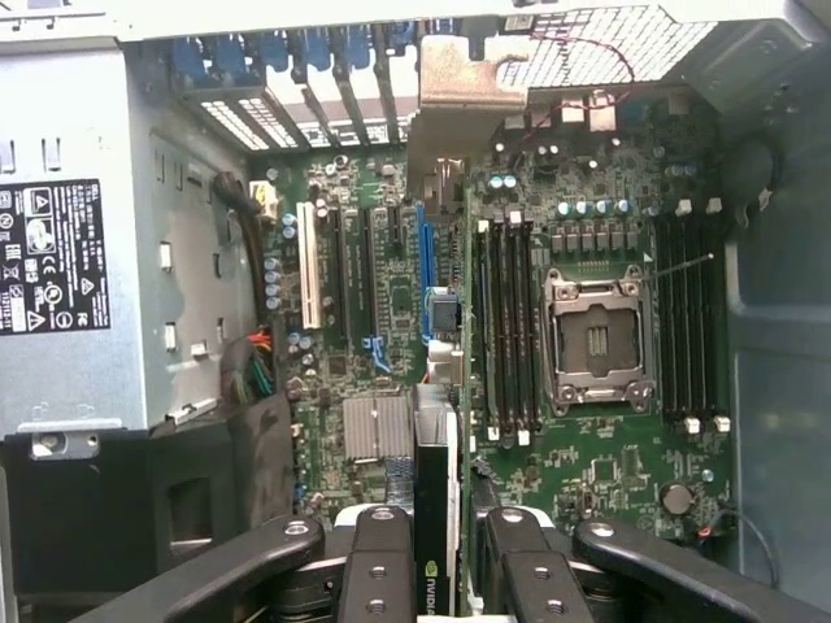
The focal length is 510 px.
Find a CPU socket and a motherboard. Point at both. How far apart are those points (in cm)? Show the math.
CPU socket: pixel (599, 347), depth ≈ 35.5 cm
Motherboard: pixel (592, 304), depth ≈ 35.4 cm
Gap across the image ≈ 3.0 cm
Depth gap = 35.5 − 35.4 = 0.1 cm
Total distance = √(gap across the image² + depth gap²) = √(3.0² + 0.1²) = 3.0 cm
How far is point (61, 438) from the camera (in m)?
0.219
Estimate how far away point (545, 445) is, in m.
0.359
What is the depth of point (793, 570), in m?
0.301
